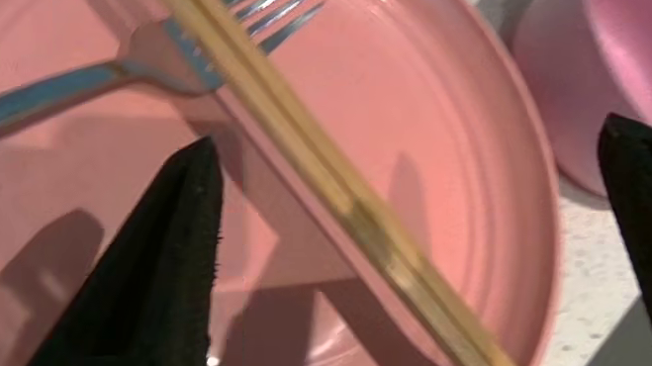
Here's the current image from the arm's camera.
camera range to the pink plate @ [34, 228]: 181 millimeters.
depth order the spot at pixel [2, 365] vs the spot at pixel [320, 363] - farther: The spot at pixel [320, 363].
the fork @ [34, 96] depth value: 187 millimeters.
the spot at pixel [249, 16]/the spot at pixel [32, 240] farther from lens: The spot at pixel [249, 16].
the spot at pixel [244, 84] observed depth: 202 millimeters.
